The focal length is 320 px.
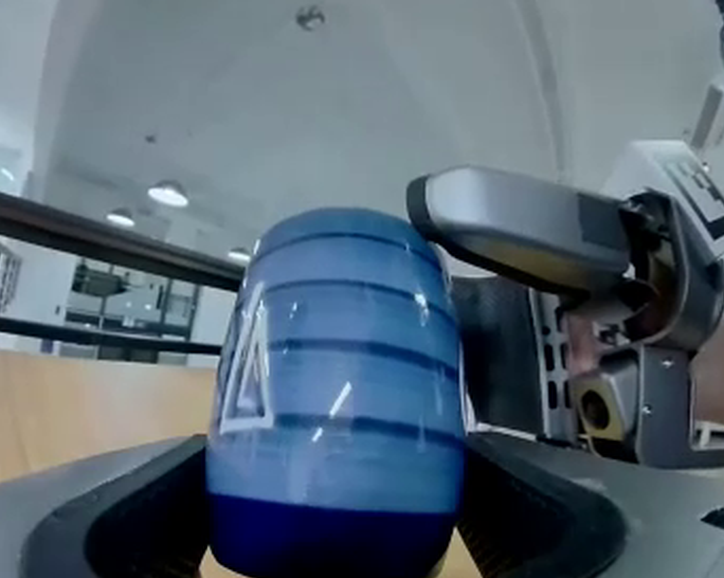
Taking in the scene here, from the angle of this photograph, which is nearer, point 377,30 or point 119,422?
point 119,422

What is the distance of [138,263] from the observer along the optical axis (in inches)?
24.49

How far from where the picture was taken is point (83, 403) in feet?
0.90

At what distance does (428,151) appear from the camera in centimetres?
413.3

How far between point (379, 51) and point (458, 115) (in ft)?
4.08

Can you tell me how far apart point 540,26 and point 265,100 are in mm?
2867

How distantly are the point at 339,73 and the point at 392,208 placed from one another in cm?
302.3

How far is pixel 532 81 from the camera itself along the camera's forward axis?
2745mm

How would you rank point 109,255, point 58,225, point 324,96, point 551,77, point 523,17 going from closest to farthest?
point 58,225 → point 109,255 → point 523,17 → point 551,77 → point 324,96

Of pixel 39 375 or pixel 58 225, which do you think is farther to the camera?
pixel 58 225

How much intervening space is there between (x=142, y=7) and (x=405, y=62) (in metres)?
2.53

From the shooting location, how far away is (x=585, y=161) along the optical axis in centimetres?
373.5

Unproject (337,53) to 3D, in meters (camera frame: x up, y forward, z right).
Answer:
(2.259, 2.645, -0.189)

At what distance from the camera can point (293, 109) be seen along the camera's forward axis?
339.0 centimetres

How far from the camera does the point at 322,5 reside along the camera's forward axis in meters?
2.13

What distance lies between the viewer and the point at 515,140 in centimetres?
369.7

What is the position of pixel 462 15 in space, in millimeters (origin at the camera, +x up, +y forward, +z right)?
(2281, 2164, 903)

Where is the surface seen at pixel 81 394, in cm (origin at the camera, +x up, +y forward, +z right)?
(-13.3, 29.4, -33.6)

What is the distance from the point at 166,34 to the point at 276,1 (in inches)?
45.78

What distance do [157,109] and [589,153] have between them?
549.6cm

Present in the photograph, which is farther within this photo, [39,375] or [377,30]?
[377,30]

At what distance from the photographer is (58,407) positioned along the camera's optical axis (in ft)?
0.78

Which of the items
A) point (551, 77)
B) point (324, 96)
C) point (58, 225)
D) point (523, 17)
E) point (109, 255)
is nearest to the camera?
point (58, 225)
